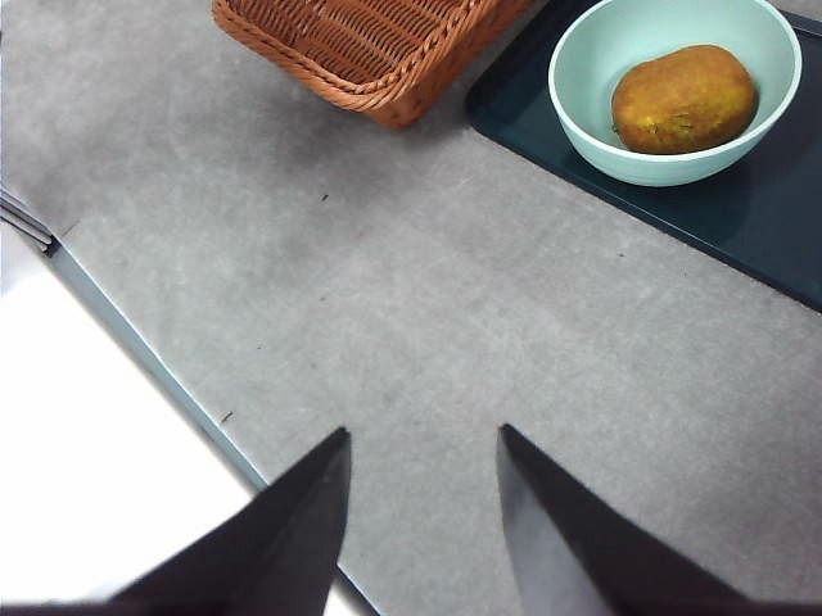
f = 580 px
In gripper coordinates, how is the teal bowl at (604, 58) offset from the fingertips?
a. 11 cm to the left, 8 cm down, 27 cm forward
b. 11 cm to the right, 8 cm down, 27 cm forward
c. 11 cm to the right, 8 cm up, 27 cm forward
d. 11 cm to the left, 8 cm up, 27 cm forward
c.
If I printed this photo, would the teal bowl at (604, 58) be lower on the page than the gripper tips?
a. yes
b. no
b.
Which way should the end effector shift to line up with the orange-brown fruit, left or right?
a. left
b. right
b.
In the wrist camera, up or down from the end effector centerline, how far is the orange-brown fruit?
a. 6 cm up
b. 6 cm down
a.
